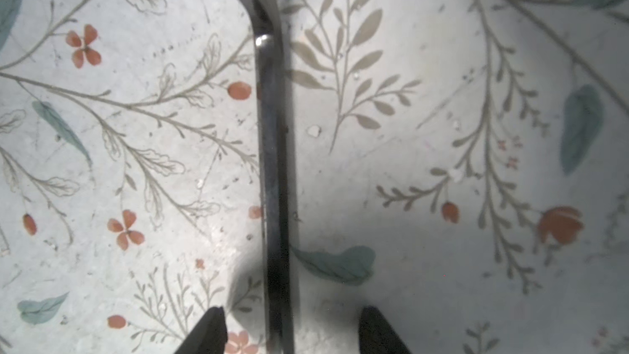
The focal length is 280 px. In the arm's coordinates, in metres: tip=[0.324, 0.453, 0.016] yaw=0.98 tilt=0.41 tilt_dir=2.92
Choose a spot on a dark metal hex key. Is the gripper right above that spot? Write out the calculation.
Dark metal hex key: pixel (273, 156)
Going straight down, the gripper lands at: (292, 316)
Offset right in the image ~ -0.005 m
Offset up in the image ~ 0.053 m
Image right, in the arm's axes = (cos(yaw), sin(yaw)) = (cos(0.98), sin(0.98)) = (0.557, 0.830)
Image up, in the arm's axes = (-sin(yaw), cos(yaw)) = (-0.830, 0.557)
Move = offset right * image right + offset up * image up = -0.005 * (0.557, 0.830) + 0.053 * (-0.830, 0.557) = (-0.047, 0.025) m
New position = tip + move = (0.324, 0.453) + (-0.047, 0.025) = (0.277, 0.478) m
Distance to move = sqrt((-0.047)**2 + 0.025**2) = 0.053 m
Lined up (within 0.02 m)? 0.053 >= 0.02, so no
